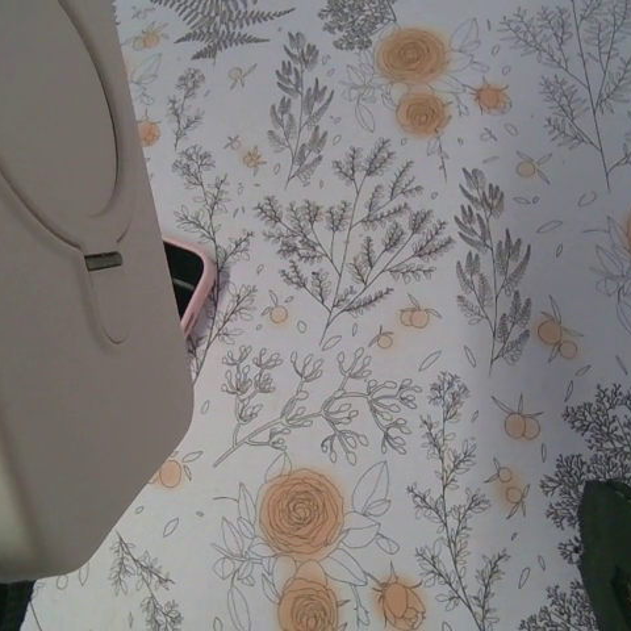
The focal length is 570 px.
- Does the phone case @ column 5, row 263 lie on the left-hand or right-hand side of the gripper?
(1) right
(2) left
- 2
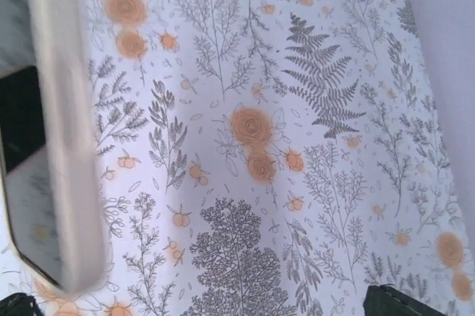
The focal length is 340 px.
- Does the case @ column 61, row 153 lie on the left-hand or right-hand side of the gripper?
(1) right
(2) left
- 2
